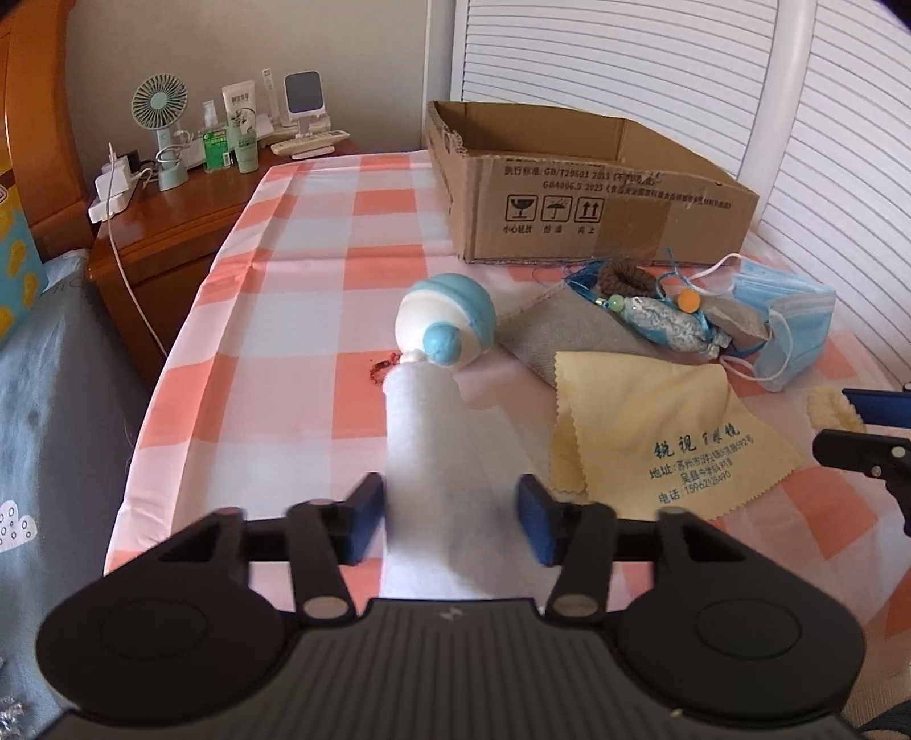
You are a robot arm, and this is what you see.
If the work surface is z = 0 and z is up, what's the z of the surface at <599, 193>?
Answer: 6 centimeters
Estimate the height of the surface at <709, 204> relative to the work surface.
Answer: 6 centimeters
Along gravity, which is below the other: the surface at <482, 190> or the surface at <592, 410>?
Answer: the surface at <592, 410>
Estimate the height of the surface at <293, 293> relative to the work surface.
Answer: 0 centimeters
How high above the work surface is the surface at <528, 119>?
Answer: 5 centimeters
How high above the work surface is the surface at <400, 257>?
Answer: 0 centimeters
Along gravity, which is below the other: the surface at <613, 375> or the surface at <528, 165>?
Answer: the surface at <613, 375>
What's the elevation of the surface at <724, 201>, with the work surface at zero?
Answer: 7 centimeters
